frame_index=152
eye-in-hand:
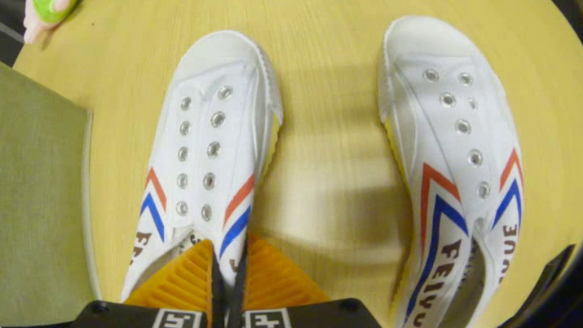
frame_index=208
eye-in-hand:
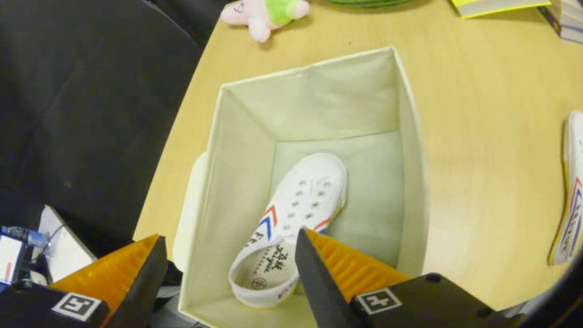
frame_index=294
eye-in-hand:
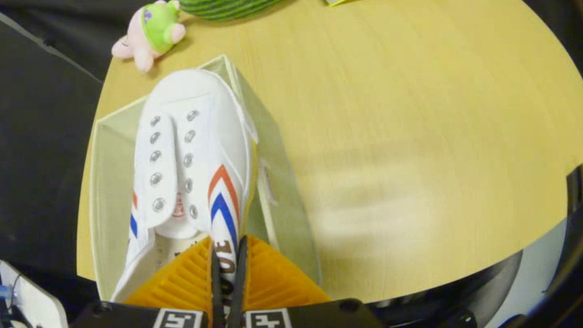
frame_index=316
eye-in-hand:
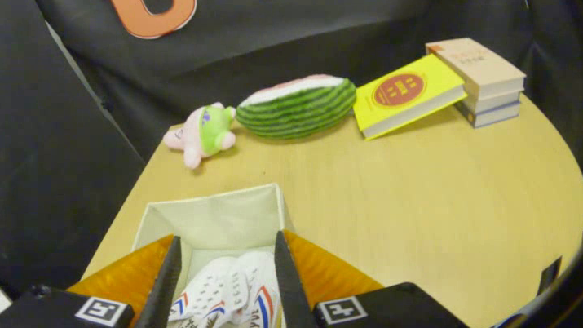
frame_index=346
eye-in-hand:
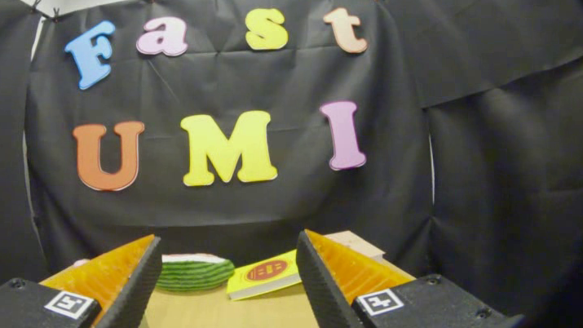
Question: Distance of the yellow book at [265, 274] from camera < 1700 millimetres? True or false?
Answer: true

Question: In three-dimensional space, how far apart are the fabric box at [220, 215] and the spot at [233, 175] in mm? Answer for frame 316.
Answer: 283 millimetres

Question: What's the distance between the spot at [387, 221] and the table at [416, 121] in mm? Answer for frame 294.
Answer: 162 millimetres

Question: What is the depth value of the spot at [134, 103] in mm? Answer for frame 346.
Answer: 967 millimetres

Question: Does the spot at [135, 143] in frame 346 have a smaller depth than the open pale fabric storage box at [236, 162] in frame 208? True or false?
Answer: false

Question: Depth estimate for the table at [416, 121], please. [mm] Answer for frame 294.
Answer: 351 millimetres

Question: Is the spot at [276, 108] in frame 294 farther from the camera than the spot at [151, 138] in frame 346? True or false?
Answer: false

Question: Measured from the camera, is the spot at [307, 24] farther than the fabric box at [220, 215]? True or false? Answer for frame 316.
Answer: true

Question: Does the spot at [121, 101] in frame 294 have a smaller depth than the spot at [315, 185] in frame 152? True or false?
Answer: false

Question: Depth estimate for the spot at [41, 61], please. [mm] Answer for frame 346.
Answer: 837 millimetres

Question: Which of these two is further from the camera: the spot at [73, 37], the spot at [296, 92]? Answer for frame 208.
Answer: the spot at [73, 37]

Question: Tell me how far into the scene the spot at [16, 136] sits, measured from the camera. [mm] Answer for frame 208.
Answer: 505 millimetres

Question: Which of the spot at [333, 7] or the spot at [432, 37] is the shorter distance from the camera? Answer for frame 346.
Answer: the spot at [432, 37]

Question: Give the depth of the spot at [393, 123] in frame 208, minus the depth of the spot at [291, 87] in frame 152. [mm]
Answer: 139 millimetres

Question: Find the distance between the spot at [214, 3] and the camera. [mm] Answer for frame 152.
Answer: 244 millimetres

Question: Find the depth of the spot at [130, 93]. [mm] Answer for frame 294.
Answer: 561 millimetres

